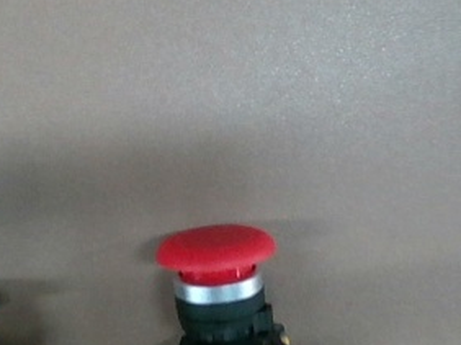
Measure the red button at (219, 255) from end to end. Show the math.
True size ~ 3.7 cm
Opposite edges: (156, 255), (272, 255)
Size in the image = 272 - 156 = 116 px
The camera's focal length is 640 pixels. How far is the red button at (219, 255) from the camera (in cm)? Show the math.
Distance = focal length * true size / size in the image = 640 * 3.7 / 116 = 20.4 cm
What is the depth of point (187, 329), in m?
0.207
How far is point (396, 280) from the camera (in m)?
0.227
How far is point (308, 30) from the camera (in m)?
0.217
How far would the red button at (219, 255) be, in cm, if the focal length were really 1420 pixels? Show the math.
Distance = focal length * true size / size in the image = 1420 * 3.7 / 116 = 45.3 cm
